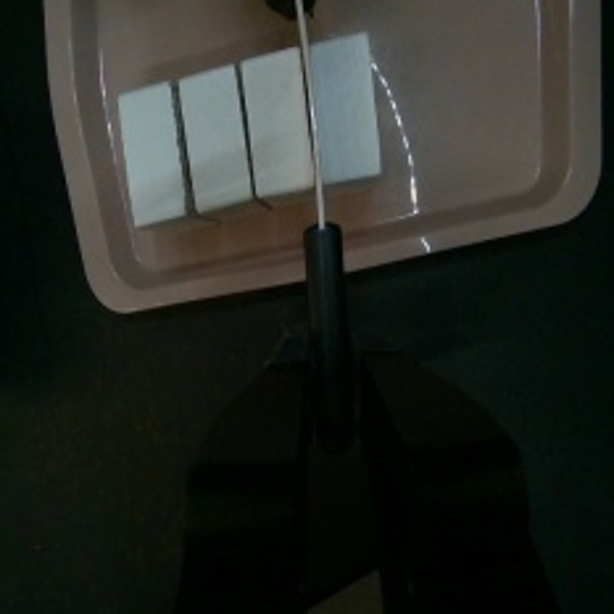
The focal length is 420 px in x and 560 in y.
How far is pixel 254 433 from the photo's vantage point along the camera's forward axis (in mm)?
83

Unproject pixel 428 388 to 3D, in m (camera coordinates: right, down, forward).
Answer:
(0.028, 0.014, 0.094)

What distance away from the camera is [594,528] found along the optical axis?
0.18m

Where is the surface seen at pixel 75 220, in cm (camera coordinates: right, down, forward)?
(-10.6, -3.0, 18.9)

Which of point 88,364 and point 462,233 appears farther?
point 88,364

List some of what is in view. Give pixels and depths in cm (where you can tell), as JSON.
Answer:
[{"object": "knife", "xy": [314, 275]}, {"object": "shallow pink tray", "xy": [473, 201], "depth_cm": 17.8}, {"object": "sushi roll", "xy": [254, 130]}]

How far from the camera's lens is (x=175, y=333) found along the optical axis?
0.654 feet

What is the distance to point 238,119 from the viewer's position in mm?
152

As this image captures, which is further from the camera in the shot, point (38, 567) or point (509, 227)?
point (38, 567)

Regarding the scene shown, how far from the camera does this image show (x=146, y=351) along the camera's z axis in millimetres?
201

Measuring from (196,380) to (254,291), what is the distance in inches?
1.69

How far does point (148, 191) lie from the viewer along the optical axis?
16.0cm

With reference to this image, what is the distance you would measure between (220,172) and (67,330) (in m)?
0.11

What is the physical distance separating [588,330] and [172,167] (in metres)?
0.18

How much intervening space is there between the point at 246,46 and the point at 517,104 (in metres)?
0.12

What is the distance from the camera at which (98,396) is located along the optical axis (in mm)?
204

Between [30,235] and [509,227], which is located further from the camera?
[30,235]

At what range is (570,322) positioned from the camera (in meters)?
0.18
